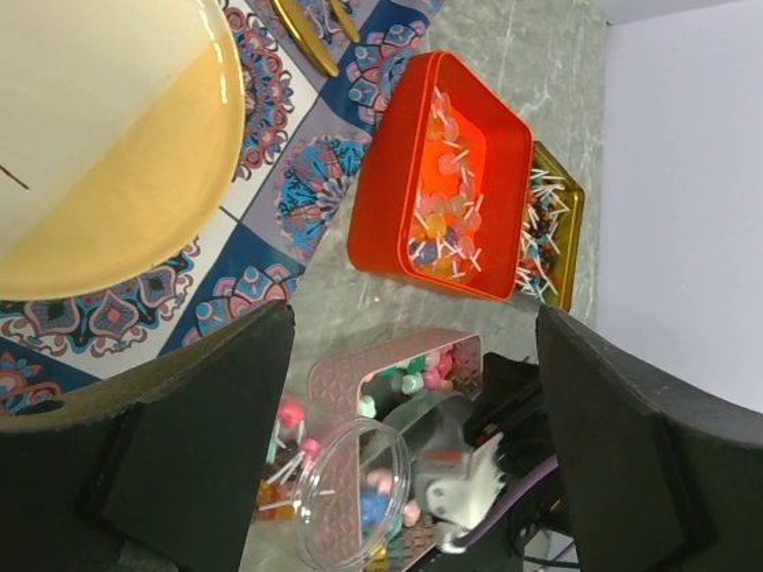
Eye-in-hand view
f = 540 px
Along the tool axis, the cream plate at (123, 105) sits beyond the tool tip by 0.148 metres.
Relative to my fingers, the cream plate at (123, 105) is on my left.
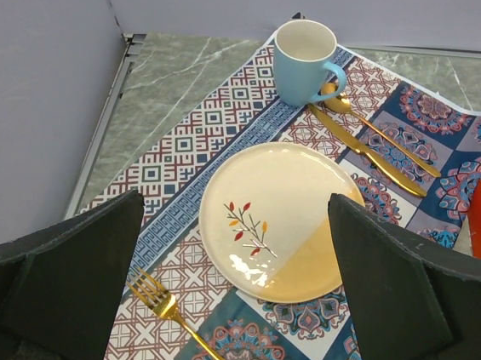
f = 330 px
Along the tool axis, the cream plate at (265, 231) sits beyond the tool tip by 0.112 metres.
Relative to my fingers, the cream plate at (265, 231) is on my right.
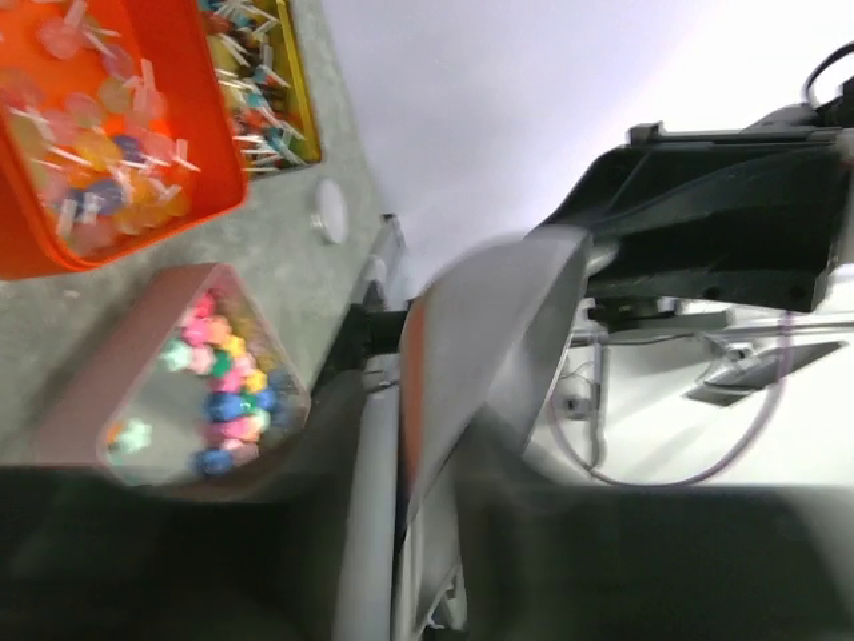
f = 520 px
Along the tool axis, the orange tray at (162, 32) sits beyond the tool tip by 0.311 metres.
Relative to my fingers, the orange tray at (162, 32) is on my left.
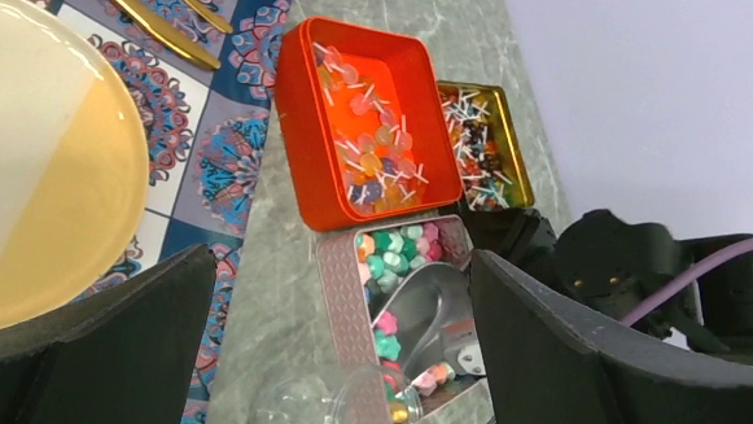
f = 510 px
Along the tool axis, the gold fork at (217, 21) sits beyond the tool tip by 0.311 metres.
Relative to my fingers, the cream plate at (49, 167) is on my left.
